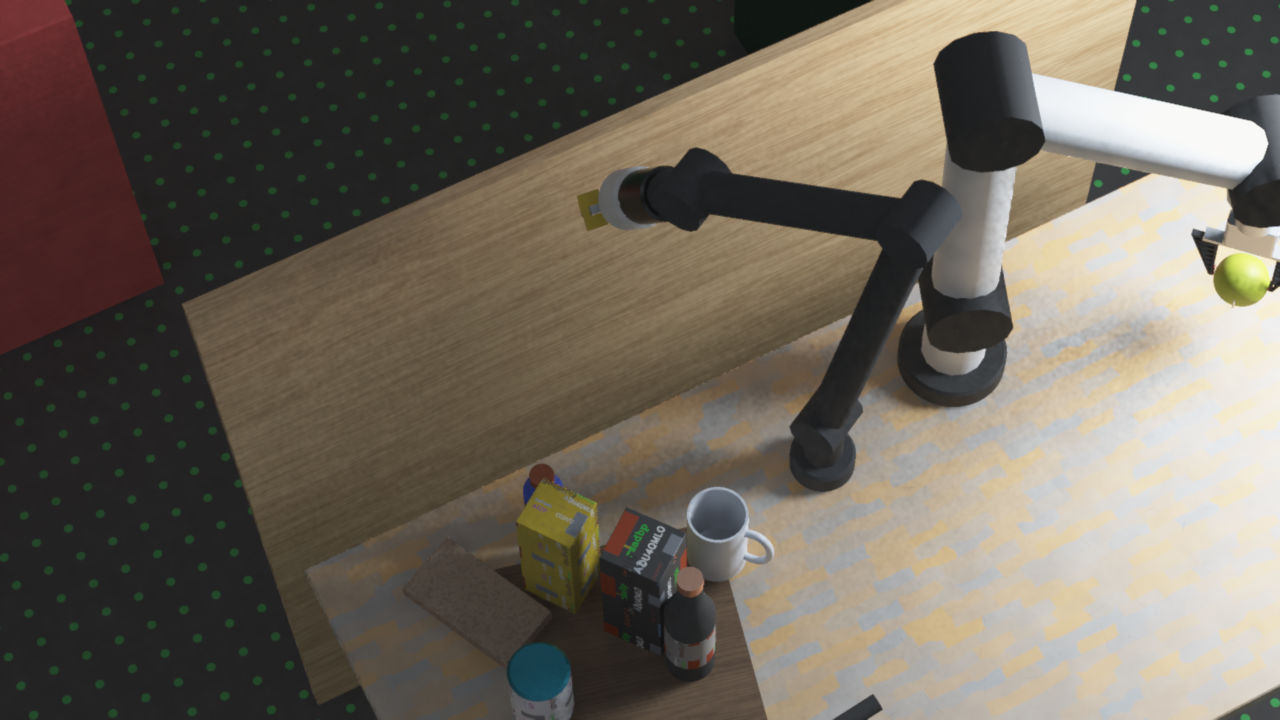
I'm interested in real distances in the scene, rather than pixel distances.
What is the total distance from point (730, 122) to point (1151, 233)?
0.593 m

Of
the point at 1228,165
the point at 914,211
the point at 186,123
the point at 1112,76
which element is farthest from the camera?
the point at 186,123

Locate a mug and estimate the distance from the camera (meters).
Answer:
[721,535], 3.160 meters

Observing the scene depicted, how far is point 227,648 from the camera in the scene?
4.087m

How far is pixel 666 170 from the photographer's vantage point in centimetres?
285.7

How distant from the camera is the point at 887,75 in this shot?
3314 mm

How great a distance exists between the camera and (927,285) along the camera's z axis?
3107 millimetres

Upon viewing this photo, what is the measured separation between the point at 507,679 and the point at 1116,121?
36.80 inches

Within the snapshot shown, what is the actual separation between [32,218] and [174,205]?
434mm

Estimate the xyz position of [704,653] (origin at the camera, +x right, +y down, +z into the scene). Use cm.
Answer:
(7.6, 34.4, 300.8)

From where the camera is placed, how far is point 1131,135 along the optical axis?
2.812 metres

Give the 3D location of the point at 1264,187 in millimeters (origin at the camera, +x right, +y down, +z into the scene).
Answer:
(699, -193, 2877)

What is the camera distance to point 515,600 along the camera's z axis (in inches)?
122.17

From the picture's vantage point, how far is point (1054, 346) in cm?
329.0

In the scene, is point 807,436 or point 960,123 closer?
point 960,123

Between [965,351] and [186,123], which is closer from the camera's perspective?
[965,351]

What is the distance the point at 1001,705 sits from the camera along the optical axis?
3052 mm

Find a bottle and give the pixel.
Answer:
(689, 628)

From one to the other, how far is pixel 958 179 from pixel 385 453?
99.0cm
